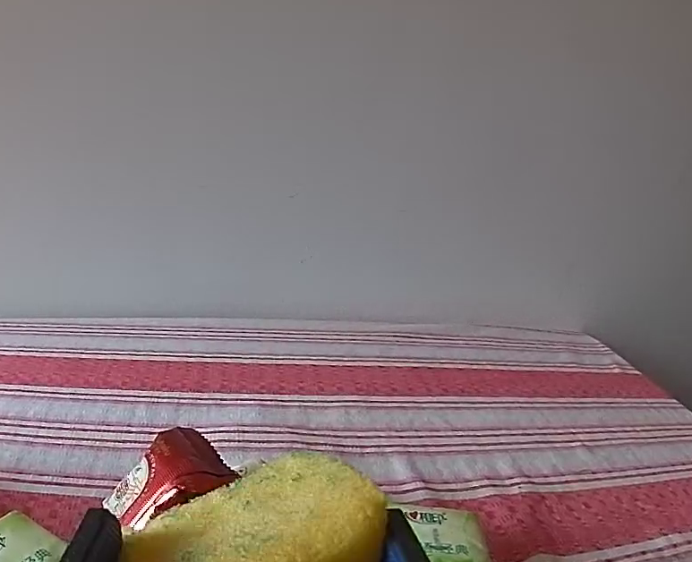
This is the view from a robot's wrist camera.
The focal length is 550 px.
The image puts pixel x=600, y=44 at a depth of 51cm.
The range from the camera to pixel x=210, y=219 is 47cm.
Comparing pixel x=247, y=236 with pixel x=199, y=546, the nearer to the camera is pixel x=199, y=546.
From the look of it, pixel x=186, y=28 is 42cm from the camera.
